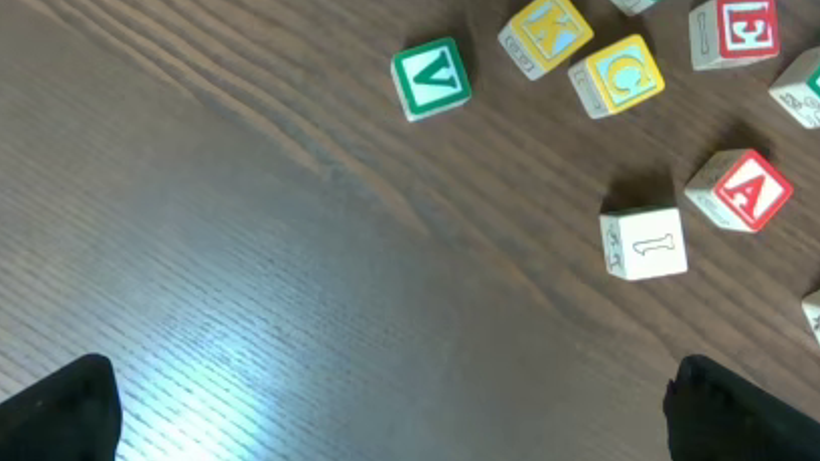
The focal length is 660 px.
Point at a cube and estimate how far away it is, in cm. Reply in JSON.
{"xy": [742, 188], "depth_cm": 30.6}
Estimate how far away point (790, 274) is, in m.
0.336
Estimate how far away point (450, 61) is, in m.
0.304
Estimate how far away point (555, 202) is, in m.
0.334
